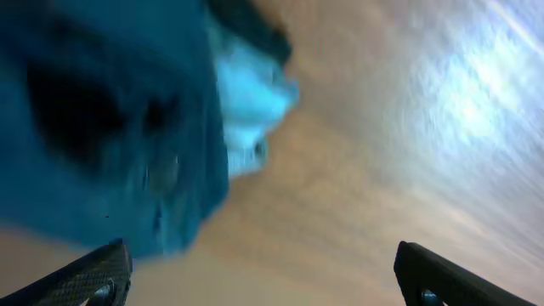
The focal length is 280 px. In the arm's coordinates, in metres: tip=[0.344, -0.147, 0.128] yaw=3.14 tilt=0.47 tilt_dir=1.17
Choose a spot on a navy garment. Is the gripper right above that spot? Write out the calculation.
Navy garment: pixel (83, 209)
Going straight down, the gripper lands at: (310, 51)
Gap right in the image ≈ -0.128 m
Gap up in the image ≈ -0.064 m
Image right, in the arm's axes = (cos(yaw), sin(yaw)) = (cos(3.14), sin(3.14)) = (-1.000, 0.002)
Image up, in the arm's axes = (-sin(yaw), cos(yaw)) = (-0.002, -1.000)
Move = gap right × image right + gap up × image up = -0.128 × (-1.000, 0.002) + (-0.064) × (-0.002, -1.000) = (0.128, 0.064) m
New position = tip + move = (0.344, -0.147) + (0.128, 0.064) = (0.472, -0.083) m
Distance to move = √(0.128² + 0.064²) = 0.143 m
Lined up (within 0.02 m)? 0.143 ≥ 0.02, so no
